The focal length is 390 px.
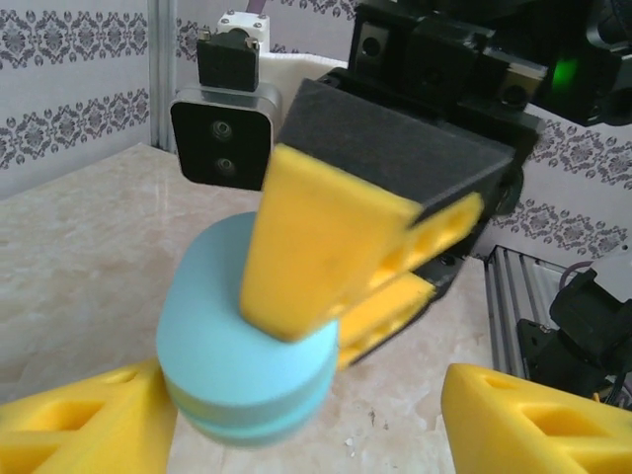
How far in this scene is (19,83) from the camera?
53.6 cm

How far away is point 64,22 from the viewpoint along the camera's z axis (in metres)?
0.569

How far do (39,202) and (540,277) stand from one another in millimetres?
811

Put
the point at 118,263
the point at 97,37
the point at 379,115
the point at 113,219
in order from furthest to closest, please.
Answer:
the point at 97,37
the point at 113,219
the point at 118,263
the point at 379,115

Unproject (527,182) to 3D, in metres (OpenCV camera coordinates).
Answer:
(0.375, -0.100, 0.663)

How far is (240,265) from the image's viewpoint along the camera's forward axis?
99mm

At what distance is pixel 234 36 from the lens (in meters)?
0.152

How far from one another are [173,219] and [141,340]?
0.779ft

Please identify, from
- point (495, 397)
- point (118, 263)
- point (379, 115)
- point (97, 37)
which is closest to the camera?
point (495, 397)

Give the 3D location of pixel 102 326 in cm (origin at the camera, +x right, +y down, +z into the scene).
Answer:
(-22.0, 9.1, 41.0)

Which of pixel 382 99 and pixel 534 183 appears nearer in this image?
pixel 382 99

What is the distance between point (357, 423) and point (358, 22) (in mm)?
357

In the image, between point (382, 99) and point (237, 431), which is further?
point (382, 99)

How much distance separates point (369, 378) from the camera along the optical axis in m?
0.423

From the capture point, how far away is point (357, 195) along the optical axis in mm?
75

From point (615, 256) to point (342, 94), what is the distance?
40.5 centimetres

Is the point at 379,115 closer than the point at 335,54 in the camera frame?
Yes

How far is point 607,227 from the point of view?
65.7 centimetres

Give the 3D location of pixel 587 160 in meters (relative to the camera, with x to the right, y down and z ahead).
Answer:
(0.448, -0.129, 0.619)

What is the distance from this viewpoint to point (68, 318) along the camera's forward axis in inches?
16.13

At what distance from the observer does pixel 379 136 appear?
86mm

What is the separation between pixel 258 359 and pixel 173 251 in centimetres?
48.7

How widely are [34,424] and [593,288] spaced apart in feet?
1.554
